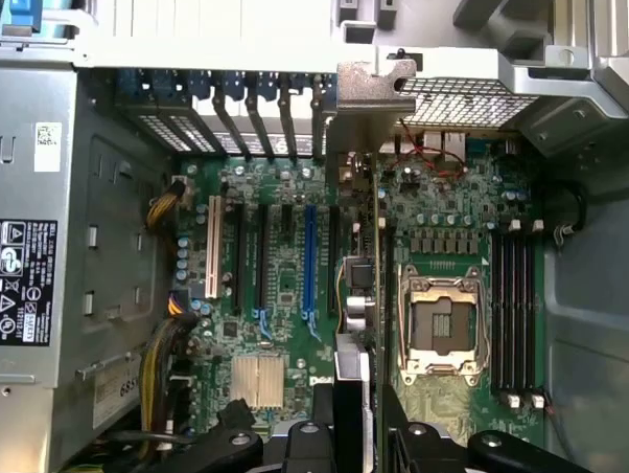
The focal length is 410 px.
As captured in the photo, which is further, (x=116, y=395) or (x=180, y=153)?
(x=180, y=153)

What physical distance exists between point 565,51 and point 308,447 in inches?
10.08

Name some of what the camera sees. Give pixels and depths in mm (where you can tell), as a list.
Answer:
- gpu (378, 248)
- empty CPU socket (442, 321): 352 mm

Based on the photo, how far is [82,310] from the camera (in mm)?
228

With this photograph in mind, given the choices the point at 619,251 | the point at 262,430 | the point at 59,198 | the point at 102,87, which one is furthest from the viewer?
the point at 262,430

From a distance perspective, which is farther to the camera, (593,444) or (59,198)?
(593,444)

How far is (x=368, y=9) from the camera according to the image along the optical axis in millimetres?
387

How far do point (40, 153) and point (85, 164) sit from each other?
2.1cm

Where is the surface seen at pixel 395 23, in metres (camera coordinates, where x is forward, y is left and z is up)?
(0.388, -0.077, 0.201)

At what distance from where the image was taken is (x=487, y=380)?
13.79 inches

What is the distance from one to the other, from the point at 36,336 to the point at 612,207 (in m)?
0.359

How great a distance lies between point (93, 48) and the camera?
21.5cm

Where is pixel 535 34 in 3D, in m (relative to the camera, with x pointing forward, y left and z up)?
(0.347, -0.189, 0.173)

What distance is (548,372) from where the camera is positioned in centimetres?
34.5

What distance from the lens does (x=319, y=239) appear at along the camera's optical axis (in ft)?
1.181

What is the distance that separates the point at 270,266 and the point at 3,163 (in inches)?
7.88

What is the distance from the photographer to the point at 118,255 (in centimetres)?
27.1

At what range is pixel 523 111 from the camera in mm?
293
